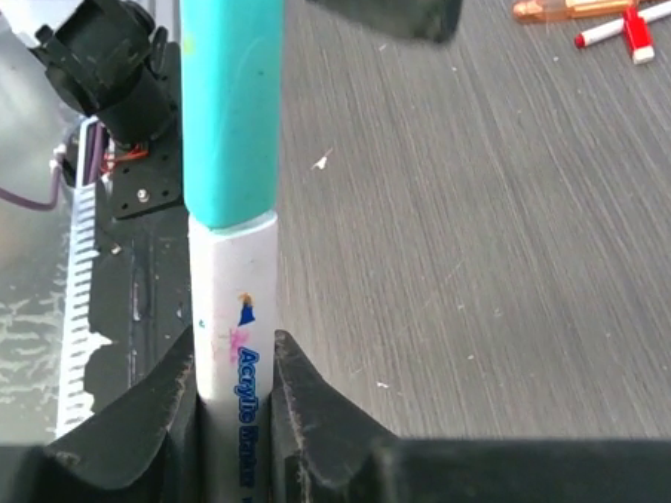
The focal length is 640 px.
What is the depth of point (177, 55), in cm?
62.5
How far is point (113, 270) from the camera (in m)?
0.543
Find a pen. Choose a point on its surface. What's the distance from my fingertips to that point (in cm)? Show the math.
Where the fingertips would meet: at (234, 342), depth ≈ 14.9 cm
Pen: at (233, 309), depth ≈ 9.5 cm
Ahead = object depth - fingertip depth = 9.5 - 14.9 = -5.4 cm
Right of the fingertips ≈ 0.1 cm
Down from the fingertips ≈ -1.1 cm
Total distance = sqrt(ahead^2 + right^2 + down^2) = sqrt((-5.4)^2 + 0.1^2 + (-1.1)^2) = 5.5 cm
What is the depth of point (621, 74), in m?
0.445
